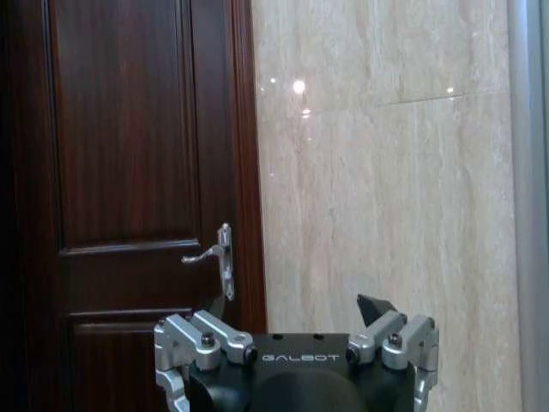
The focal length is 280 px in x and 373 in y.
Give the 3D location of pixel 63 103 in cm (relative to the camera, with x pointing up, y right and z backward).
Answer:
(23.7, -63.8, -82.6)

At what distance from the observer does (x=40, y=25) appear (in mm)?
830

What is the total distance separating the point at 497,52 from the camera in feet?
1.84

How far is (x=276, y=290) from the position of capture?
63.8 centimetres

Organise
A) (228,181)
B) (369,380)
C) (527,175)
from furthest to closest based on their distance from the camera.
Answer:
1. (228,181)
2. (527,175)
3. (369,380)

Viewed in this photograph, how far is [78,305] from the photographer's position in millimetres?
826

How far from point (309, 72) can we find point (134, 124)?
510 millimetres

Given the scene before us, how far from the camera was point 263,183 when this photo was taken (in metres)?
0.64

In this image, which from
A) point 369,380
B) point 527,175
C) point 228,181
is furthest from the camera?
point 228,181

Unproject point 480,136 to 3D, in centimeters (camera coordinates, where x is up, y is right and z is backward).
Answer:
(11.2, 41.6, -56.8)

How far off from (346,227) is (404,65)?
28.4cm

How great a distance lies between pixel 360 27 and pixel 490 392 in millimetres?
635

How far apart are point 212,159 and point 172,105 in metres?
0.16

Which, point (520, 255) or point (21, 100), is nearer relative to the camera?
point (520, 255)

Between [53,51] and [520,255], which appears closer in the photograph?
[520,255]

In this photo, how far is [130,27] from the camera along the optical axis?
786 millimetres

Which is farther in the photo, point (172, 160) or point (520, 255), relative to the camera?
point (172, 160)

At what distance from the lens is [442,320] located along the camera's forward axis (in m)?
0.59

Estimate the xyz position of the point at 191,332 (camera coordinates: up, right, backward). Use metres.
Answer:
(-0.048, -0.045, -0.145)

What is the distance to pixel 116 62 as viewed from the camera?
796 mm

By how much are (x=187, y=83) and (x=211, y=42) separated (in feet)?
0.35

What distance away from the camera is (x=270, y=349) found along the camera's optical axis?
0.451ft

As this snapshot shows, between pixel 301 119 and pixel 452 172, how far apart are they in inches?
12.87
